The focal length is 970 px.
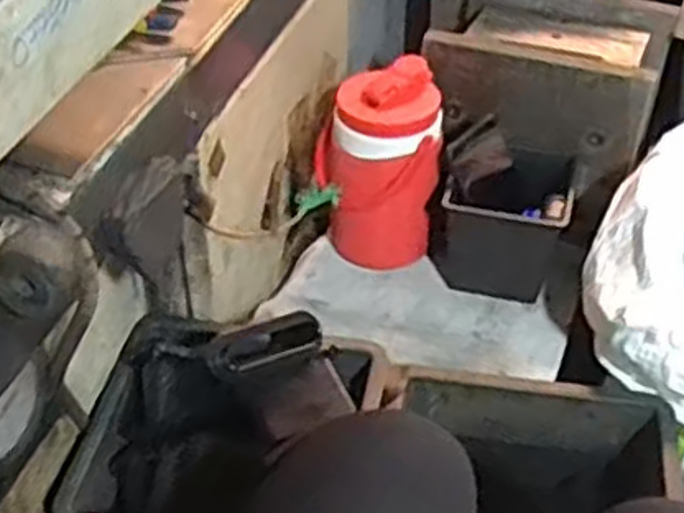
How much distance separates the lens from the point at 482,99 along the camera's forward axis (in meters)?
1.09

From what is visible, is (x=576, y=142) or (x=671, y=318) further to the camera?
(x=576, y=142)

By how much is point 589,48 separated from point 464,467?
681mm

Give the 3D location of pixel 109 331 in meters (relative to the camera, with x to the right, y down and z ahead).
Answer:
(-0.228, 0.073, 0.937)

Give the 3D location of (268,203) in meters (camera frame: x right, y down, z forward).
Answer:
(-0.080, -0.057, 1.057)

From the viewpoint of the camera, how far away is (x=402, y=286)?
110.8 centimetres

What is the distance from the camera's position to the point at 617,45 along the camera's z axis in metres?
1.17

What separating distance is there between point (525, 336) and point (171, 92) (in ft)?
1.58

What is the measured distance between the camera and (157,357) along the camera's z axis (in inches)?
35.38

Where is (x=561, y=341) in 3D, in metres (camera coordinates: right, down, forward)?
(0.237, 0.093, 1.060)

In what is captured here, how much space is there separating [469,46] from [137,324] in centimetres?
46.5

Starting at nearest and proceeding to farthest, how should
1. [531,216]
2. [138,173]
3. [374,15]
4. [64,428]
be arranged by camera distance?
[138,173], [64,428], [531,216], [374,15]

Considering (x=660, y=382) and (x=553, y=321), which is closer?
(x=660, y=382)

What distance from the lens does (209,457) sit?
81.4cm

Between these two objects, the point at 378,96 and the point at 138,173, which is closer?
the point at 138,173

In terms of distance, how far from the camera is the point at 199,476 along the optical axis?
2.666 ft

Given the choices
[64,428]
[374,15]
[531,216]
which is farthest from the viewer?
[374,15]

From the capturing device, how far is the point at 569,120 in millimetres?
1070

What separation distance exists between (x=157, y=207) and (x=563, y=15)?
649mm

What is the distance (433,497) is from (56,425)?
42.3cm

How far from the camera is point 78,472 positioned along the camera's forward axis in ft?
2.79

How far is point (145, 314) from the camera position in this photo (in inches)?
39.17

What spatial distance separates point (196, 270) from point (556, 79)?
42.8 centimetres
